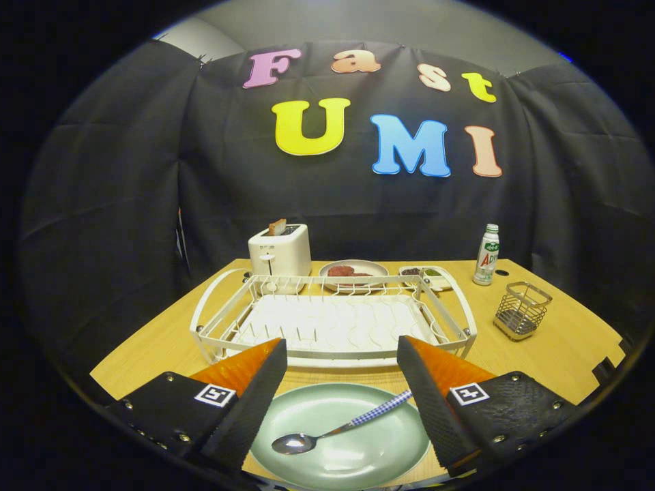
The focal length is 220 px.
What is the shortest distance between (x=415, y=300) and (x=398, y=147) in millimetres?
697

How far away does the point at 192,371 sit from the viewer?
0.249 m

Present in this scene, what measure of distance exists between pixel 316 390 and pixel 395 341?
0.181m

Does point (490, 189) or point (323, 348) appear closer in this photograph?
point (323, 348)

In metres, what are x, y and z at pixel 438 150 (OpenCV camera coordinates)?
(0.464, -0.479, 0.795)

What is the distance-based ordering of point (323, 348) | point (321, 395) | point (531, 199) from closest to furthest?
1. point (321, 395)
2. point (323, 348)
3. point (531, 199)

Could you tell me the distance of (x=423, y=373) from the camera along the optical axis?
0.086m

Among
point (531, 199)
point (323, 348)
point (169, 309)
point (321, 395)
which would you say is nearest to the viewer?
point (321, 395)

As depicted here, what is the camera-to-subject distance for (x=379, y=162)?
2.686 ft

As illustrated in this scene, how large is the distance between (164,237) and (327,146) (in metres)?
0.787

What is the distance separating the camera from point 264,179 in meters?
0.830

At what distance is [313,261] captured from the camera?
0.836 meters

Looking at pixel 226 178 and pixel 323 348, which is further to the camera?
pixel 226 178

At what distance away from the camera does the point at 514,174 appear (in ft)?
2.525

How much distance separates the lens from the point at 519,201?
2.600 ft

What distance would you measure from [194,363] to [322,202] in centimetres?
74.6

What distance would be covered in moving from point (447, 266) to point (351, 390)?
0.671m

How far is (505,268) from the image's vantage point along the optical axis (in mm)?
655

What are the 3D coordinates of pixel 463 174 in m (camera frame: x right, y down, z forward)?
(0.595, -0.375, 0.814)

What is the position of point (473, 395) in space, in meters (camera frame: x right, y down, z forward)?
(0.056, 0.068, 0.054)

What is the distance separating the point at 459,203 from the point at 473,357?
79.6cm

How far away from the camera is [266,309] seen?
0.459 metres

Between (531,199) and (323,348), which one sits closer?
(323,348)
